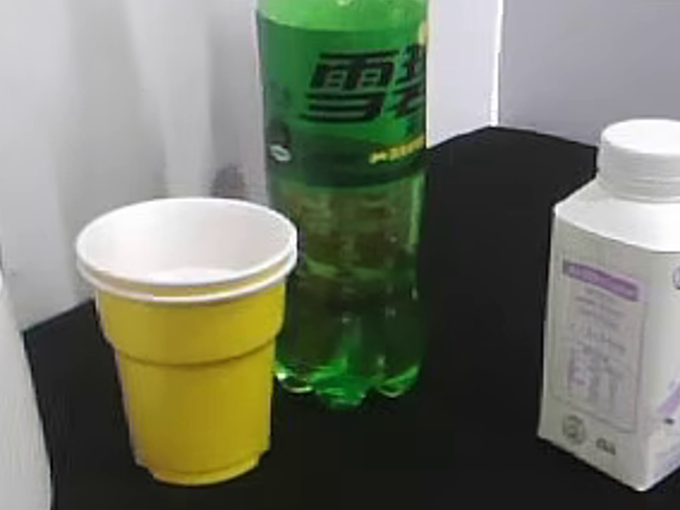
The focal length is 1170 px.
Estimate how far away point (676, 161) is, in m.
0.392
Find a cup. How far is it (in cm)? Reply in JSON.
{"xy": [185, 417], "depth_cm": 39.7}
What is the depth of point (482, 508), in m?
0.402
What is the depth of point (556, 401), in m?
0.434
